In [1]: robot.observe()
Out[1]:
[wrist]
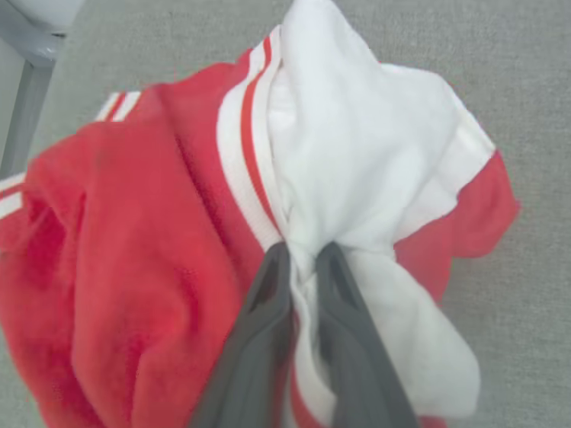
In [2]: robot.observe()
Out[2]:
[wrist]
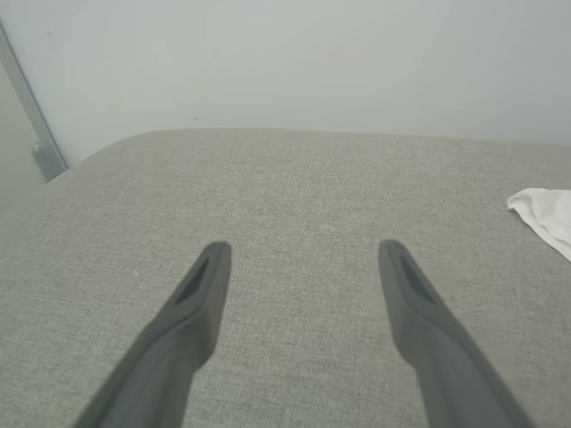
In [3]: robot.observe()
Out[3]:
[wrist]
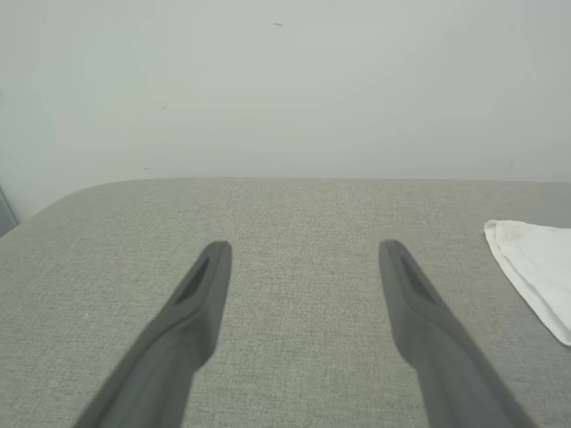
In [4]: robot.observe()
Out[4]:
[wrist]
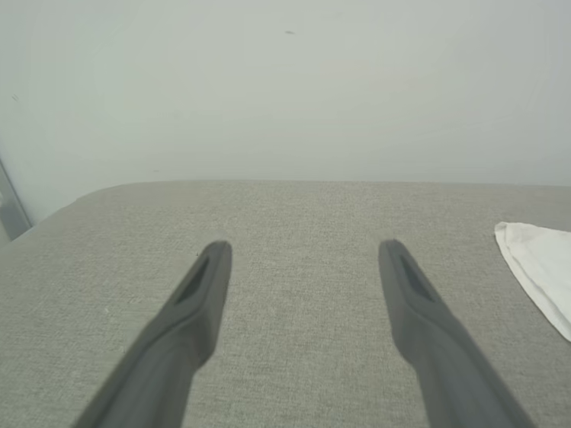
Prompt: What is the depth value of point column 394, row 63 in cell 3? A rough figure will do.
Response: Around 0.55 m

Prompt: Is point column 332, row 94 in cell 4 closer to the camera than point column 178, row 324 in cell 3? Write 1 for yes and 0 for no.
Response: 0

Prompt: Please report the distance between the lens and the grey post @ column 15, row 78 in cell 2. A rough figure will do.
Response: Around 0.70 m

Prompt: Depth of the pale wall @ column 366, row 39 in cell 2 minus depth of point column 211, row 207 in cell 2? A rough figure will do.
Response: Around 0.22 m

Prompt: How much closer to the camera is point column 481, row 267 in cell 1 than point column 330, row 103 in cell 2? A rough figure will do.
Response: 0.42 m

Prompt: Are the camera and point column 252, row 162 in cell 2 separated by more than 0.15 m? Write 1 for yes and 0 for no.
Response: 1

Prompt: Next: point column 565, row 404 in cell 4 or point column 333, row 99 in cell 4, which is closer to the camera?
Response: Point column 565, row 404 in cell 4

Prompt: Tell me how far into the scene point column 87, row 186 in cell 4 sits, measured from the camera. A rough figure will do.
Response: Around 0.78 m

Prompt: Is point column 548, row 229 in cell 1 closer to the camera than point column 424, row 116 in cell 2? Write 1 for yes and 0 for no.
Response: 1

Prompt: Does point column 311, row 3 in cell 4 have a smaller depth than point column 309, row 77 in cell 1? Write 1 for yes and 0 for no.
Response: 0

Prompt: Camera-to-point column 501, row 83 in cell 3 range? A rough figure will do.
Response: Around 0.53 m

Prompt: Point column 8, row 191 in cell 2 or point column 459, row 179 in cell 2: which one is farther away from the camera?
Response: Point column 8, row 191 in cell 2

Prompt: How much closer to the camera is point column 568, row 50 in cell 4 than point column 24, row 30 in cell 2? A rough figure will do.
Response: 0.17 m

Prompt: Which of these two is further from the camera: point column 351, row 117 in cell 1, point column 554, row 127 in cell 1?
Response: Point column 554, row 127 in cell 1

